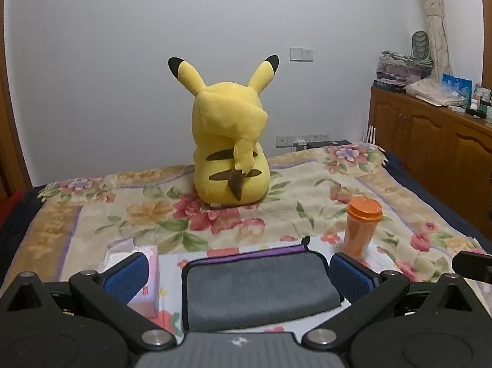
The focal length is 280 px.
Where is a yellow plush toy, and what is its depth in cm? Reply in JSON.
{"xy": [229, 116], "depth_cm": 73.2}
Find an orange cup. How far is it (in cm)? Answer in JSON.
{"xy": [365, 212], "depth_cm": 54.9}
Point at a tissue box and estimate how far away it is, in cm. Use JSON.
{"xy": [145, 302], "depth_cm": 44.7}
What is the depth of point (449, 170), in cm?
128.2
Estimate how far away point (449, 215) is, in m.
0.779
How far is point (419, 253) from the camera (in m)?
0.620
